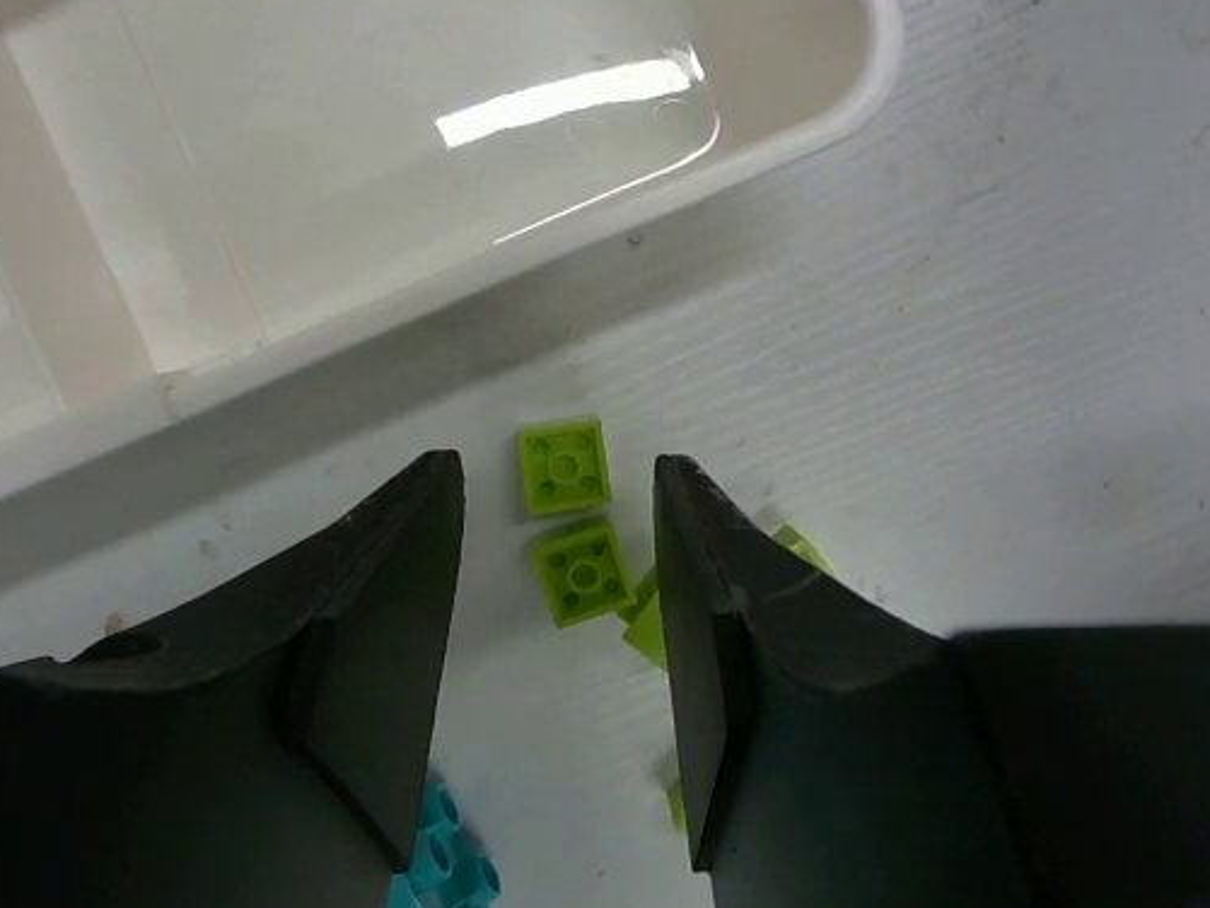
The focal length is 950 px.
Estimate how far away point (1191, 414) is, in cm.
19.5
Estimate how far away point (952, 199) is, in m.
0.19
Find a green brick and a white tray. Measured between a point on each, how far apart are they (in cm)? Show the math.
Green brick: at (566, 476), depth ≈ 17.9 cm
White tray: at (223, 73), depth ≈ 18.0 cm
Offset across the image ≈ 10.1 cm
Depth offset = 18.0 - 17.9 = 0.1 cm
Total distance = √(offset across the image² + depth offset²) = √(10.1² + 0.1²) = 10.1 cm
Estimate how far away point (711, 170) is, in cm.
13.0
